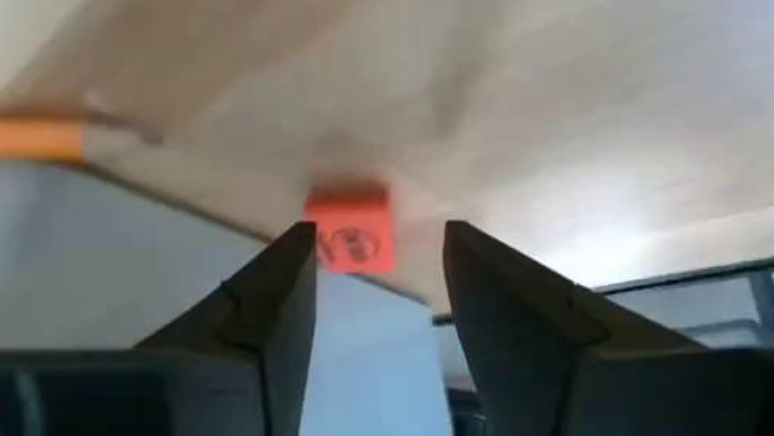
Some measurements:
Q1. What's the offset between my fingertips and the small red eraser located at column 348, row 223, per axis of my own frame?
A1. Left by 0.7 cm, up by 0.1 cm and forward by 0.8 cm

